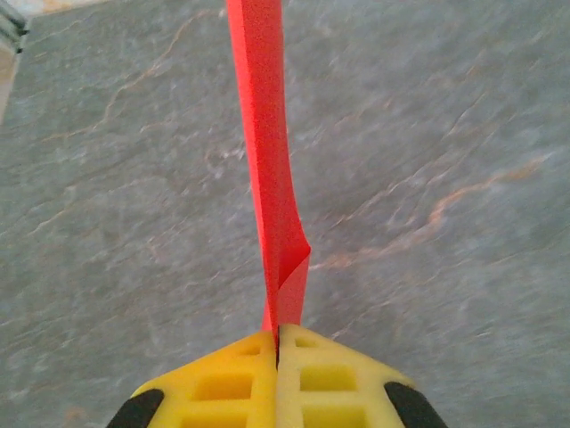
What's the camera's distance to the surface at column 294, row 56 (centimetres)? 31.6 cm
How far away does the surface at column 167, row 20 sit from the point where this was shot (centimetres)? 37.6 cm
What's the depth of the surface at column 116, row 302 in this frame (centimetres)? 29.1 cm
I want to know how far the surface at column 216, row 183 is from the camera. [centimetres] 29.9 cm
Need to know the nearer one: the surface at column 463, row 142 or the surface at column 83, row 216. the surface at column 463, row 142
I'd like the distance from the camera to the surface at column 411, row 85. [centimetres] 27.9 cm
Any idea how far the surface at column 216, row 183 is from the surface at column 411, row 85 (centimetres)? 17.7 cm
